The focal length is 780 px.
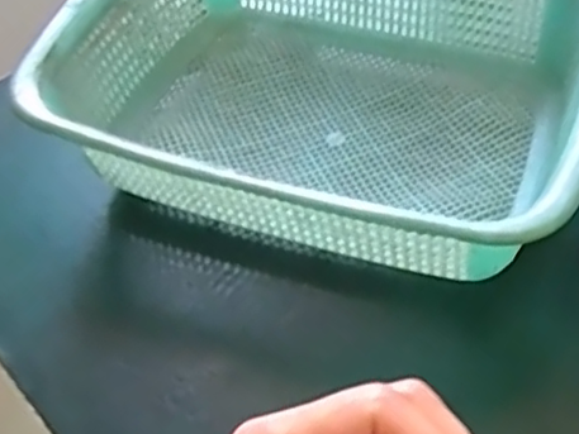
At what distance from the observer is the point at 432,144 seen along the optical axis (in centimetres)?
46.7

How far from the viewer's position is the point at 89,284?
442 mm

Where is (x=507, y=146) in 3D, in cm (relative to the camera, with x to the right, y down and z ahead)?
(12.8, -4.2, 45.2)

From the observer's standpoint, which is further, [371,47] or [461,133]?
[371,47]

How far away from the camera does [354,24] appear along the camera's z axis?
21.25 inches

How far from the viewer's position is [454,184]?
445 millimetres

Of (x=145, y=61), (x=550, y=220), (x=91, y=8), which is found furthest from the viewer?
(x=145, y=61)

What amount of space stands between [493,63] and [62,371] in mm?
309

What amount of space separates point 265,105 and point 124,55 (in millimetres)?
91

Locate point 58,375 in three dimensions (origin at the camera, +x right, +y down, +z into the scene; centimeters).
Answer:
(-11.2, 7.6, 40.1)

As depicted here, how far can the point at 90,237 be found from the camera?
45.2cm

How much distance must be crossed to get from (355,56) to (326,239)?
0.574ft

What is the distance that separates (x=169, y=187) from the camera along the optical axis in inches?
16.35

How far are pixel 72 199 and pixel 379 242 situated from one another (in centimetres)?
19.8

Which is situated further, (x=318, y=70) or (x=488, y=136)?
(x=318, y=70)

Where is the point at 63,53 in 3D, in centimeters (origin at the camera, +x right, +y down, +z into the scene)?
(-12.3, -9.0, 43.5)

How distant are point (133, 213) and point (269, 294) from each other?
11.9cm

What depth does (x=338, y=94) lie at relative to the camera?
50.4 centimetres

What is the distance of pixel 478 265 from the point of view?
0.375 meters

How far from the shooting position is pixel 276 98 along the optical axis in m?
0.505

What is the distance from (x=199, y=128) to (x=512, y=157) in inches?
7.55

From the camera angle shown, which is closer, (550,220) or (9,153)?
(550,220)

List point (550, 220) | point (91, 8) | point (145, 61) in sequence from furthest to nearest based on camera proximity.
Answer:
point (145, 61) > point (91, 8) > point (550, 220)
